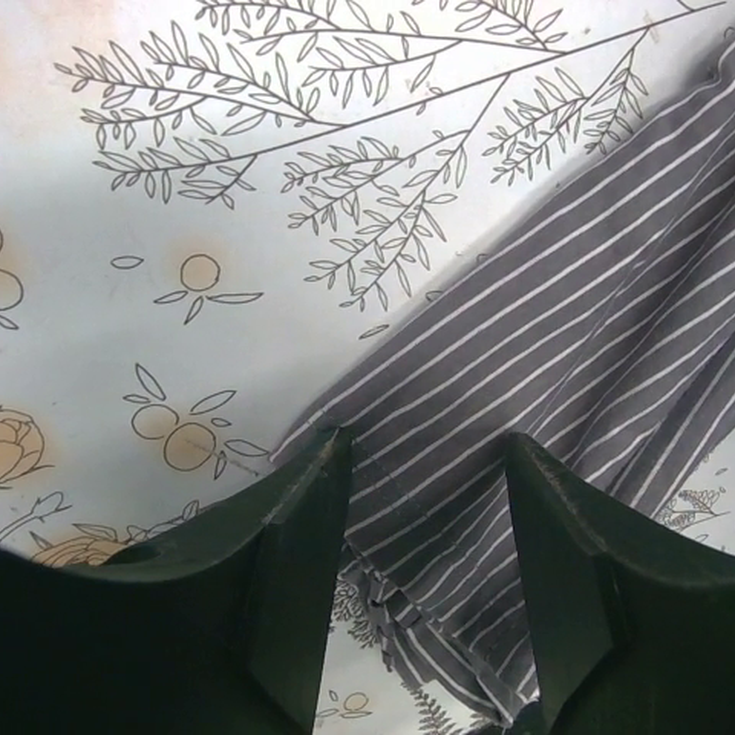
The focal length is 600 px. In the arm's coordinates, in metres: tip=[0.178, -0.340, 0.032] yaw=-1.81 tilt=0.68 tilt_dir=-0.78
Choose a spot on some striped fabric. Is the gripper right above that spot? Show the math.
Striped fabric: at (622, 329)
Where the gripper would land: (415, 433)
Gap right in the image ~ 0.061 m
Gap up in the image ~ 0.023 m
Image right, in the arm's axes = (cos(yaw), sin(yaw)) = (cos(-1.81), sin(-1.81)) = (-0.237, -0.972)
Image up, in the arm's axes = (-sin(yaw), cos(yaw)) = (0.972, -0.237)
Move = gap right * image right + gap up * image up = 0.061 * (-0.237, -0.972) + 0.023 * (0.972, -0.237) = (0.008, -0.065) m
New position = tip + move = (0.178, -0.340) + (0.008, -0.065) = (0.186, -0.405) m
Distance to move = sqrt(0.008**2 + (-0.065)**2) = 0.065 m
Lined up (within 0.02 m)? 0.065 >= 0.02, so no
